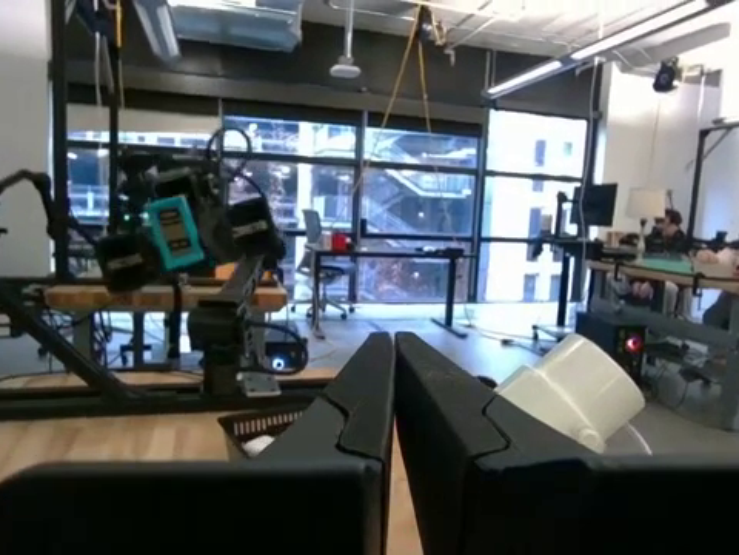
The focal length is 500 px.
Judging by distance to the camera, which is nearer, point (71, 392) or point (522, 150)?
point (71, 392)

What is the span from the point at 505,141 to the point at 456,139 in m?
0.518

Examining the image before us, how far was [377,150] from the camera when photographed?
15.248 ft

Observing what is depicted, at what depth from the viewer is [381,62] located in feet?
14.759

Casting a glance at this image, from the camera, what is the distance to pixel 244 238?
54.2cm

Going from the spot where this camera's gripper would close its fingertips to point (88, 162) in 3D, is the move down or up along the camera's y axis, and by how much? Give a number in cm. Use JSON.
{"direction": "up", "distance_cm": 81.1}

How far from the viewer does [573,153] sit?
16.879 feet

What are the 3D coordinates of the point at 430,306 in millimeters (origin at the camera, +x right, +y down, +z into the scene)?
(585, 273, 4878)

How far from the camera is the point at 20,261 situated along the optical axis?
101.81 inches

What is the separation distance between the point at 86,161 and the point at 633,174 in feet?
15.973

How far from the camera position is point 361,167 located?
15.169 ft

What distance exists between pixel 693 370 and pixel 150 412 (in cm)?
333.5

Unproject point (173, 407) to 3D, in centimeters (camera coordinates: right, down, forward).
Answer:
(-27.7, 18.3, 69.7)

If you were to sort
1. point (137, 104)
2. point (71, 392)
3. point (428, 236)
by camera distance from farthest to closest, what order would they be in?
point (428, 236)
point (137, 104)
point (71, 392)

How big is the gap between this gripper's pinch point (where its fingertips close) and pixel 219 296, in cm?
66.8

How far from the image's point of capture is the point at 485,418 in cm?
6.8

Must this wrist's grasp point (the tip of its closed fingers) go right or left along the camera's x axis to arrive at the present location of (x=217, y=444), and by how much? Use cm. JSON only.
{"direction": "left", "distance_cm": 19.7}

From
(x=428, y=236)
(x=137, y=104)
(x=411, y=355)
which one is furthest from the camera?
(x=428, y=236)

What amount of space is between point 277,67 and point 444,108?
1581 millimetres

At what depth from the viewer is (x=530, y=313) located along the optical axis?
4.713m

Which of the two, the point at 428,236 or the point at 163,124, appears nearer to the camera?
the point at 163,124

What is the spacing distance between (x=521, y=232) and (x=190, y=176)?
4885 millimetres

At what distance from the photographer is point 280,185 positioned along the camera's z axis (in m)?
4.478

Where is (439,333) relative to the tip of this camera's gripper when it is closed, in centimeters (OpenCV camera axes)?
(58.0, 45.4, 413.7)

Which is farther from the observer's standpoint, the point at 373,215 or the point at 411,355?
the point at 373,215

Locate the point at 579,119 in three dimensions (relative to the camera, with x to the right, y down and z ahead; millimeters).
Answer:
(2137, -1608, 5113)

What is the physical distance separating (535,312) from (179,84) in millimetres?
3724
